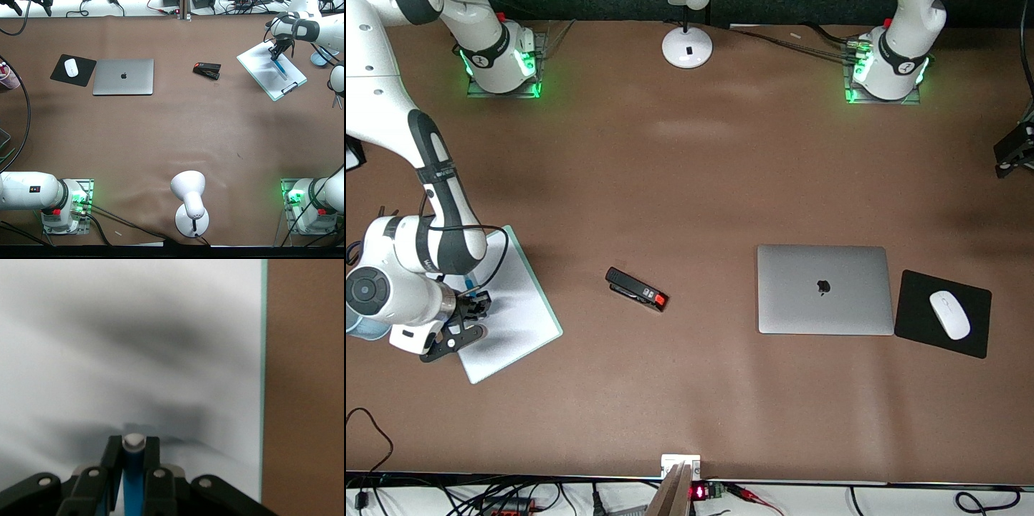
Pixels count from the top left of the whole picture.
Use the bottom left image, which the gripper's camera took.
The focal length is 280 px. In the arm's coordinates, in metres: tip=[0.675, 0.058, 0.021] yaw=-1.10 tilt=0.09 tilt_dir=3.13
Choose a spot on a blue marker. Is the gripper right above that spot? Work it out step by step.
Blue marker: at (134, 484)
Where the gripper would land: (135, 454)
Error right in the image ~ 0.001 m
Error up in the image ~ -0.009 m
Image right, in the arm's axes = (cos(yaw), sin(yaw)) = (cos(-1.10), sin(-1.10)) = (0.454, -0.891)
Image up, in the arm's axes = (-sin(yaw), cos(yaw)) = (0.891, 0.454)
Move = error right * image right + error up * image up = 0.001 * (0.454, -0.891) + (-0.009) * (0.891, 0.454) = (-0.008, -0.005) m
Target = tip + move = (0.675, 0.058) + (-0.008, -0.005) = (0.667, 0.053) m
Length of the move = sqrt((-0.008)**2 + (-0.005)**2) = 0.009 m
Lined up (within 0.02 m)? 0.009 < 0.02, so yes
